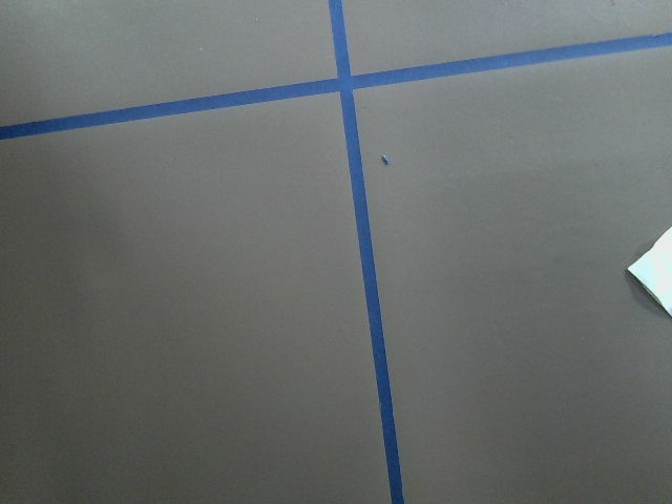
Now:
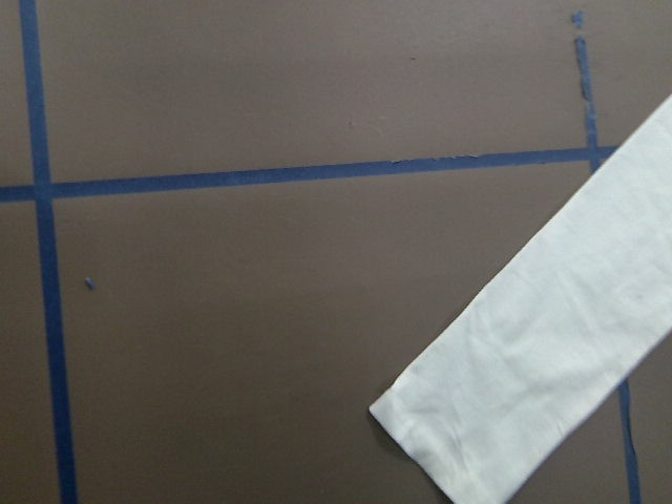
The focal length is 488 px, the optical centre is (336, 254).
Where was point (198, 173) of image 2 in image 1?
[474, 63]
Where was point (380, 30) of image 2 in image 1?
out of view
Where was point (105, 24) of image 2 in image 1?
out of view
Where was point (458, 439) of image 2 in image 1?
out of view
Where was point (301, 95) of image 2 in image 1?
out of view
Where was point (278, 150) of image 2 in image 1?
[538, 36]
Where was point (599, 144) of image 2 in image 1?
out of view
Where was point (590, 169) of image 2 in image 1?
out of view
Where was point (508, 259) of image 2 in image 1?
out of view
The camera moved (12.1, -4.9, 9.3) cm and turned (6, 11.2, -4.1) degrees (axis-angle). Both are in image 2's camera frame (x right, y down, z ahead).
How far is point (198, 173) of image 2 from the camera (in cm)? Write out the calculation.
In image 1: (474, 63)
Lens distortion: small
With the camera's turn undone = (474, 63) rotated by (-6, -11.2, 4.1) degrees = (383, 132)
Shift in x = 383 − 198 = 185 px
Pixels from centre = 383 − 336 = 47 px
Depth = (focal length × move right − pixels from centre × move ahead) / shift = (488 × 12.1 − 47 × 9.3) / 185 = (5904.8 − 437.1) / 185 = 5467.7 / 185 = 29.6 cm
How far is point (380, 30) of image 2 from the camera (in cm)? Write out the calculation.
In image 1: out of view, so can't triangulate
Depth ≈ 32.1 cm
